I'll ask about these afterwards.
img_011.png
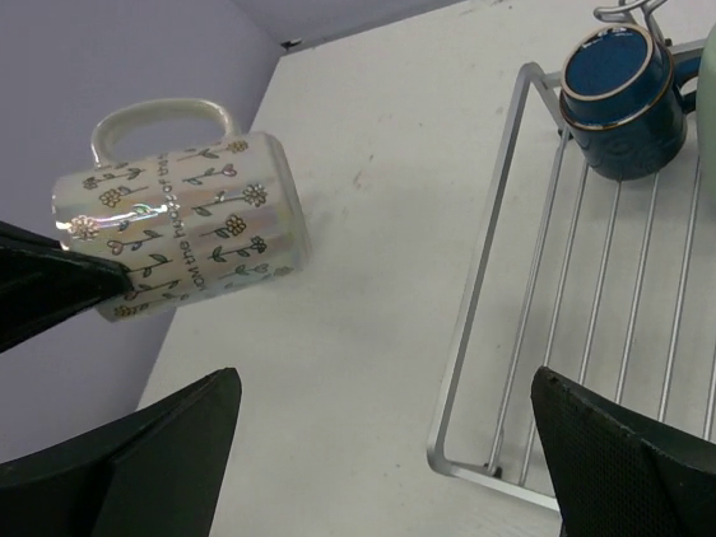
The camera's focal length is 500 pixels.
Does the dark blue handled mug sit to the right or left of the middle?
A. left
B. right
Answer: B.
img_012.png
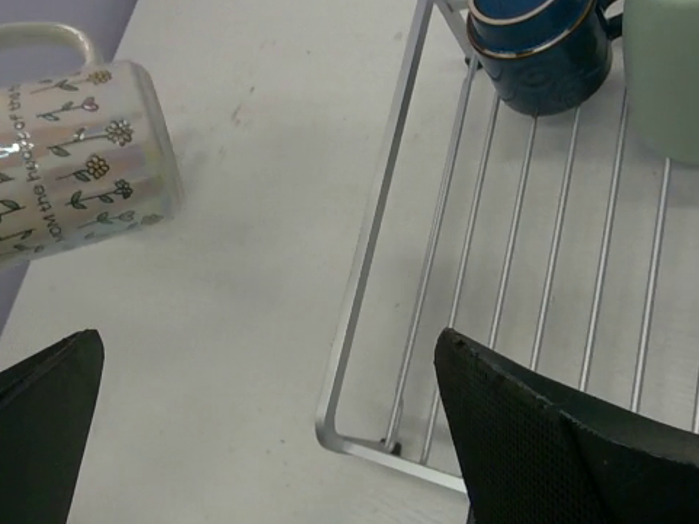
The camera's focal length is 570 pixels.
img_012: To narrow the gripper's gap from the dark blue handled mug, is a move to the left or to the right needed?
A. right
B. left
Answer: A.
